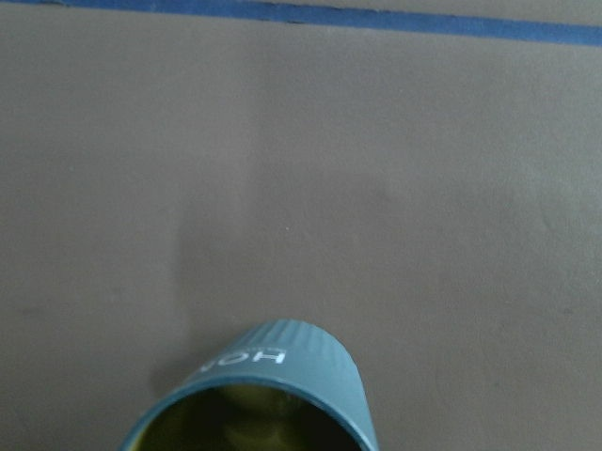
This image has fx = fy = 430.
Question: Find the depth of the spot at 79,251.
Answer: 231 millimetres

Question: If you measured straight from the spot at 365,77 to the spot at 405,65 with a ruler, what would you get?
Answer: 21 millimetres

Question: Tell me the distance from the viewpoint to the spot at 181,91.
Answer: 229 millimetres

